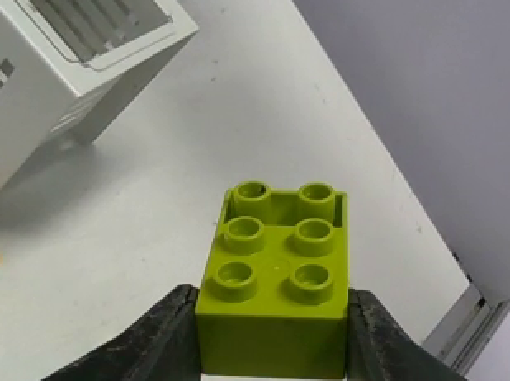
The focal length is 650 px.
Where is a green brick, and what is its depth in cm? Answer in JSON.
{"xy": [271, 305], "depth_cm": 13.3}
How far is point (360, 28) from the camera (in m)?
0.738
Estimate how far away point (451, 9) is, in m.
0.680
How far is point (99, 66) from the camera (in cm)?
29.6
